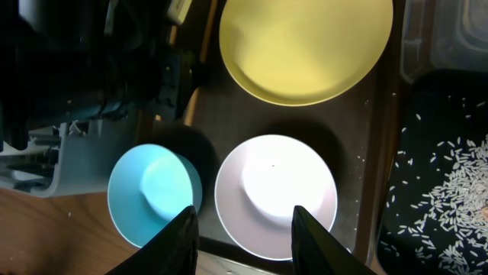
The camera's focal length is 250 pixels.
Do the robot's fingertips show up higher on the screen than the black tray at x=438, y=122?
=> no
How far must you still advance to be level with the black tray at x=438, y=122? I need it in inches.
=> 6.0 in
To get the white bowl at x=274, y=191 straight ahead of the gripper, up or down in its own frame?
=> down
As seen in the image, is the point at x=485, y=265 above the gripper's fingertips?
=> no
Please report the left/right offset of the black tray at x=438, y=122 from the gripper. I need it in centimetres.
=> right 19.0 cm
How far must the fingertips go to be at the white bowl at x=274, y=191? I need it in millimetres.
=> 193 mm
